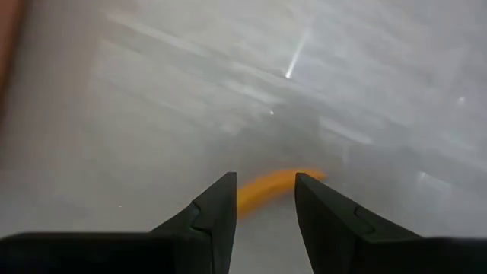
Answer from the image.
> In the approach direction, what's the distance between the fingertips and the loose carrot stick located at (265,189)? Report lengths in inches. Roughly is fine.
~1in
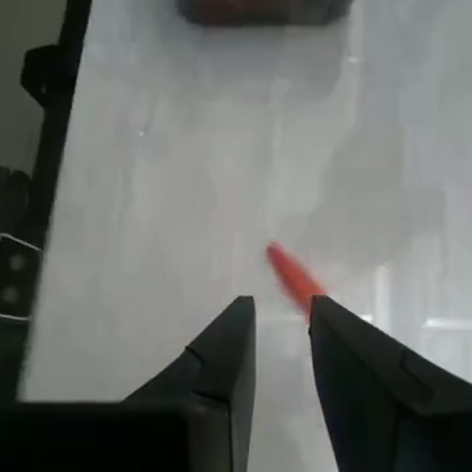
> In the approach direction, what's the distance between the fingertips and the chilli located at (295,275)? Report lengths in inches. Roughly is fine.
~5in
